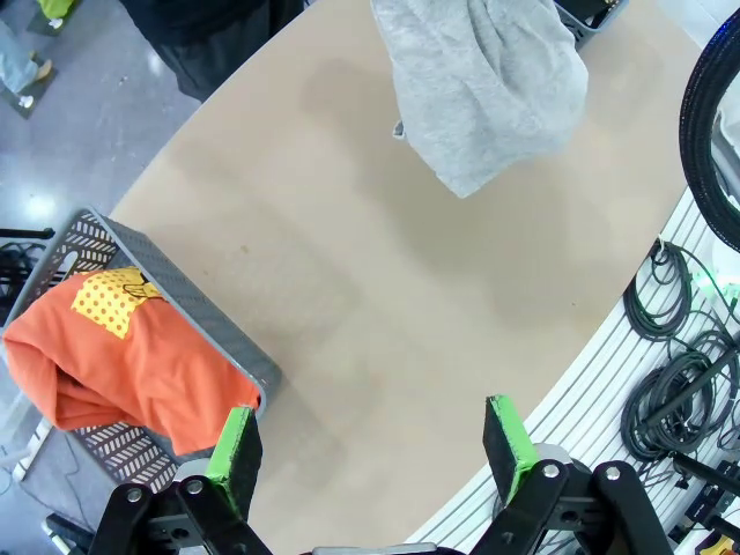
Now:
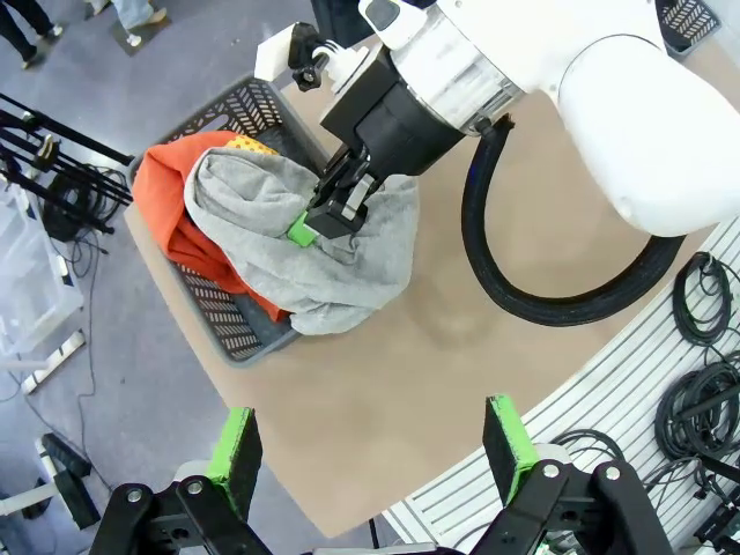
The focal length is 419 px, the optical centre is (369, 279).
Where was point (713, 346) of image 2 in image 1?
[676, 337]
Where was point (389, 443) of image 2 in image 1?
[333, 536]
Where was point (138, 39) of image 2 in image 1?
[30, 100]
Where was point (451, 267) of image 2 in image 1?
[352, 358]
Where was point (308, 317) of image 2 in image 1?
hidden
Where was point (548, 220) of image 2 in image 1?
[456, 276]
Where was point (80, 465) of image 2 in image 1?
[87, 538]
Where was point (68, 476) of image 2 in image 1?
[79, 550]
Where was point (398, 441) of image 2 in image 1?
[341, 532]
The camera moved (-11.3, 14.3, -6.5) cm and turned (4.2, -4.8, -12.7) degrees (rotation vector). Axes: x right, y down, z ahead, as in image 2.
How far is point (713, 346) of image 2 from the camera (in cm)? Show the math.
Same point in image 1: (676, 337)
Lens distortion: too large to triangulate
Depth ≈ 63.6 cm
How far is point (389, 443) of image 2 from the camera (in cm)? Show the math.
Same point in image 1: (333, 536)
Lens distortion: too large to triangulate
Depth ≈ 53.0 cm
